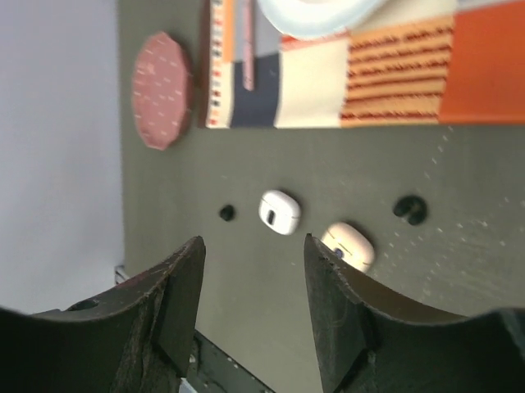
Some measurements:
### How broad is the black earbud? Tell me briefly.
It measures about 2.7 centimetres.

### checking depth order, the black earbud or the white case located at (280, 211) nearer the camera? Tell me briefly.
Should be the black earbud.

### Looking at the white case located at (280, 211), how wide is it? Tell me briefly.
5.4 centimetres wide.

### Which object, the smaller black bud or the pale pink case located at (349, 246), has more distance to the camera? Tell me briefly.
The smaller black bud, I'd say.

